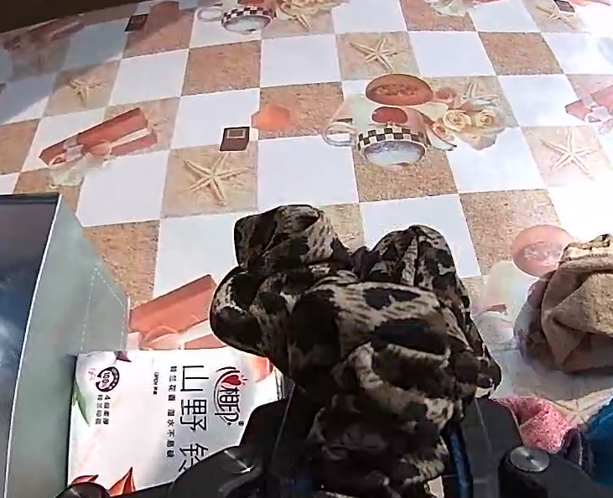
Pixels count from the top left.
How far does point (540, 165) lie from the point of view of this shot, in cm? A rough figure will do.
34 cm.
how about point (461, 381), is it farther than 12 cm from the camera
No.
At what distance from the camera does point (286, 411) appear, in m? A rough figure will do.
0.09 m.
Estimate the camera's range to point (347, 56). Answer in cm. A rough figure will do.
41 cm.
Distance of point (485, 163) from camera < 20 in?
Yes.
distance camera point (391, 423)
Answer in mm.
76 mm.
